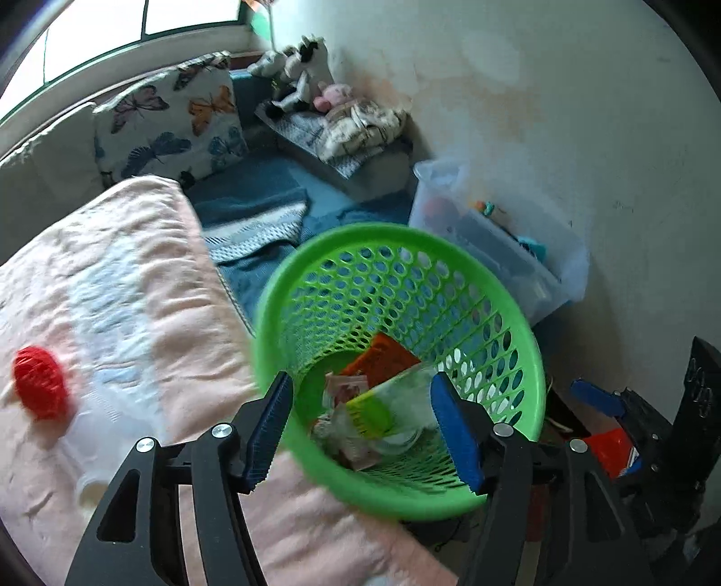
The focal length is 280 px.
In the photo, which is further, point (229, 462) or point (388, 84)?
point (388, 84)

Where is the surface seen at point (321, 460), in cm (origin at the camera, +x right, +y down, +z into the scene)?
(-2.2, 9.1, 14.5)

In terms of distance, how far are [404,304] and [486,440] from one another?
29.2cm

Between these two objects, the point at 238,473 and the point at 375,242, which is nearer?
the point at 238,473

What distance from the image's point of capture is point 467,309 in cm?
31.5

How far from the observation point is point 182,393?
0.512 ft

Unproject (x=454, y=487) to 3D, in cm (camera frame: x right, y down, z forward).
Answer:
(7.3, 14.0, 17.2)

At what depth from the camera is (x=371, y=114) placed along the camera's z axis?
749 mm

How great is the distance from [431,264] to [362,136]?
0.599 meters

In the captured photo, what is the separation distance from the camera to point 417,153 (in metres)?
0.829

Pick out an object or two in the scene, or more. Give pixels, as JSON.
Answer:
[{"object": "clear bottle", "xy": [109, 432]}]

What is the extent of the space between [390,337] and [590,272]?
0.644m

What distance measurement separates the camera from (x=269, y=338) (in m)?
0.183

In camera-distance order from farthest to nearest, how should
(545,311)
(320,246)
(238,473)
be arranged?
1. (545,311)
2. (320,246)
3. (238,473)

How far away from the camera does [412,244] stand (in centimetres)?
29.4

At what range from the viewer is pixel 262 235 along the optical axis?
660mm

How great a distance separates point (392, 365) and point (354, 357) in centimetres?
7.2

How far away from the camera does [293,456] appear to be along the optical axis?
0.478 feet
